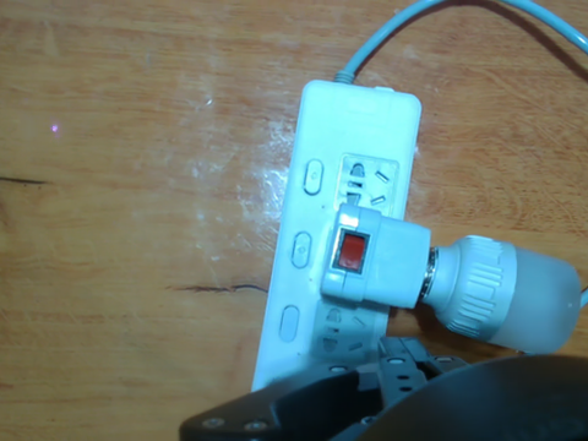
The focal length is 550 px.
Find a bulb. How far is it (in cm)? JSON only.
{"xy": [502, 289], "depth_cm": 24.7}
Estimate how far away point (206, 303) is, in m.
0.345
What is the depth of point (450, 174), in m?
0.347
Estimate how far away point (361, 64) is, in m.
0.351
